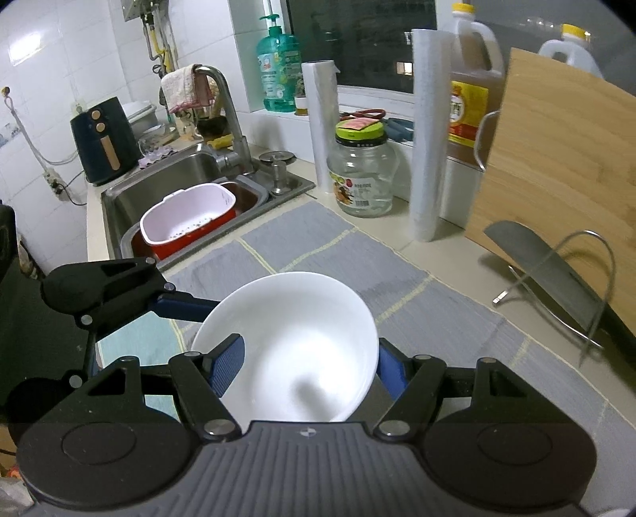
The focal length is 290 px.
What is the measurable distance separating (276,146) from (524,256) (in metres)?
0.673

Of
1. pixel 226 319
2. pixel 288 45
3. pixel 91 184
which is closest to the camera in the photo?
pixel 226 319

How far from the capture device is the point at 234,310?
168 mm

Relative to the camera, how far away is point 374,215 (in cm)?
47.4

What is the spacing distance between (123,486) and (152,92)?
5.798 feet

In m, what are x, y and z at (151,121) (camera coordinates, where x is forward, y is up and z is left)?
(1.156, 0.725, 0.762)

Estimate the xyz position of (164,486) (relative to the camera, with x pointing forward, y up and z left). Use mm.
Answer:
(36, -37, 25)

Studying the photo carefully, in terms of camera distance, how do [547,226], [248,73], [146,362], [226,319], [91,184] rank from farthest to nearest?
[91,184]
[248,73]
[146,362]
[547,226]
[226,319]

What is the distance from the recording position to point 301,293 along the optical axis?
17.3 centimetres

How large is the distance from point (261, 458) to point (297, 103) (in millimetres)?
735

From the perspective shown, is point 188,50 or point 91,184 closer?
point 188,50

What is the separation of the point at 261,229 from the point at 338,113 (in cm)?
24.4

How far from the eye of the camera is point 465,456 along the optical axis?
44mm

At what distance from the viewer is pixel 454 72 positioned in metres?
0.299

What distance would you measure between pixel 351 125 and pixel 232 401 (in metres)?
0.394

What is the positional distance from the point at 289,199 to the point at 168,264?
0.827 ft

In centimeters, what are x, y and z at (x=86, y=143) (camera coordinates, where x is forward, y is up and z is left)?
(76.4, 46.0, 79.9)

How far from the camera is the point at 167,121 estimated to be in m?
1.174

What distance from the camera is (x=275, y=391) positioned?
167 mm

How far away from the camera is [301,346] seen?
0.579 feet

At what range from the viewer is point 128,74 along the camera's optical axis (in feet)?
3.923

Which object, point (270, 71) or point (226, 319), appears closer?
point (226, 319)
